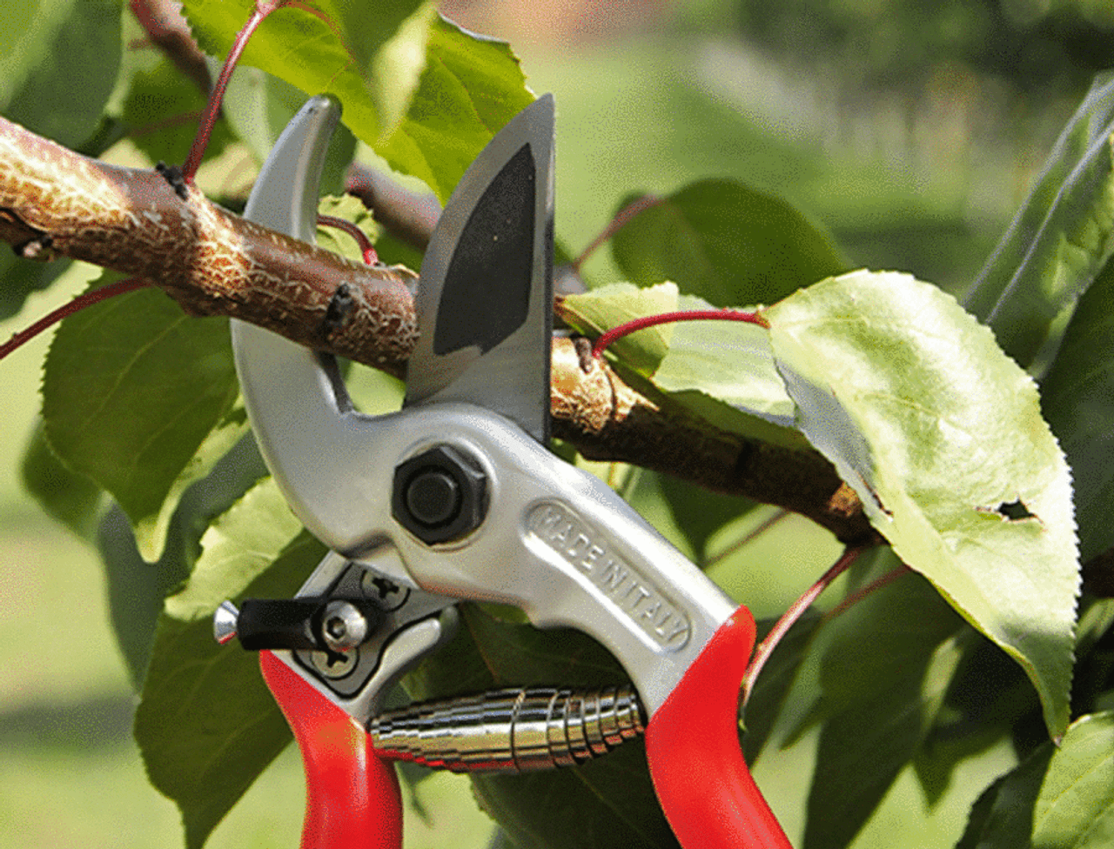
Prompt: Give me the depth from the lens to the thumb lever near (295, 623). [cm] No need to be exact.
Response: 32 centimetres, roughly.

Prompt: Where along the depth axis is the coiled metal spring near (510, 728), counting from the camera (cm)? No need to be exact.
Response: I'd say 31 centimetres.

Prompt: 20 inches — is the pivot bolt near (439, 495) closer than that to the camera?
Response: yes

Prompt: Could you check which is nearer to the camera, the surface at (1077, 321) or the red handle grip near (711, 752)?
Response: The red handle grip near (711, 752) is closer to the camera.

